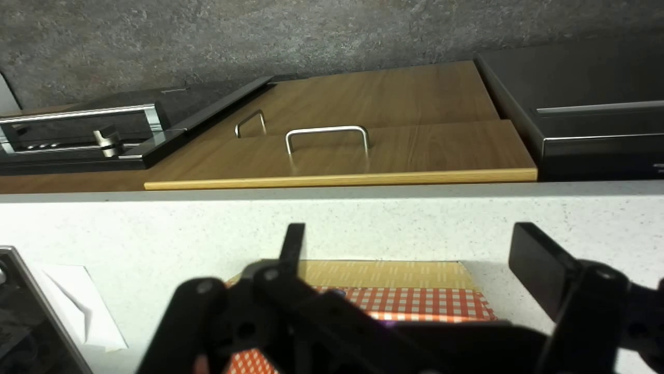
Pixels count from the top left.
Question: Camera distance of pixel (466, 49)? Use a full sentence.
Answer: The camera sees pixel (466, 49) at a depth of 42.2 inches.

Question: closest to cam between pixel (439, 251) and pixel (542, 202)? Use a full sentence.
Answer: Comparing pixel (439, 251) with pixel (542, 202), the nearer to the camera is pixel (542, 202).

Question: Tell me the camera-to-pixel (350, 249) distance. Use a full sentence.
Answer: Seen from the camera, pixel (350, 249) lies at a depth of 16.1 inches.

